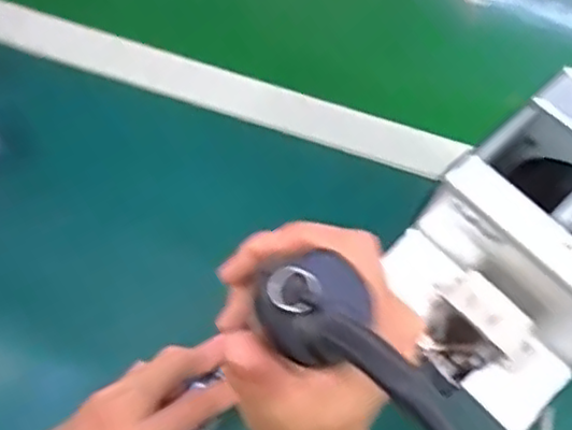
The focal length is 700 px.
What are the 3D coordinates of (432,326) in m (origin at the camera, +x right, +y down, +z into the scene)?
(0.085, 0.065, 0.424)

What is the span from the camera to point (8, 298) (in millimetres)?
581

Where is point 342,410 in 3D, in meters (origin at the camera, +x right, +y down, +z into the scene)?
(0.021, 0.075, 0.276)

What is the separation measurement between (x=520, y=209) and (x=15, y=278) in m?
0.407

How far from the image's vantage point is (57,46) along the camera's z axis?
0.624m

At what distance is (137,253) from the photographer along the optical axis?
2.010ft

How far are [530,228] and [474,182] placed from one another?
38mm

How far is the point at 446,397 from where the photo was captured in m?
0.437

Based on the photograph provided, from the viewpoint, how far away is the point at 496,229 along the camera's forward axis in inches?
15.50

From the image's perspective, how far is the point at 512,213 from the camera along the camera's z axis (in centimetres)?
39.1

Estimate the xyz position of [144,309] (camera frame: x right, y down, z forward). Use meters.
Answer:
(-0.130, 0.085, 0.632)

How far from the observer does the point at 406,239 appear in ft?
1.471

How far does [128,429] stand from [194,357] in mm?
54

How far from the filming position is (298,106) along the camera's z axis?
0.599m

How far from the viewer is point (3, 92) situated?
1.774 ft
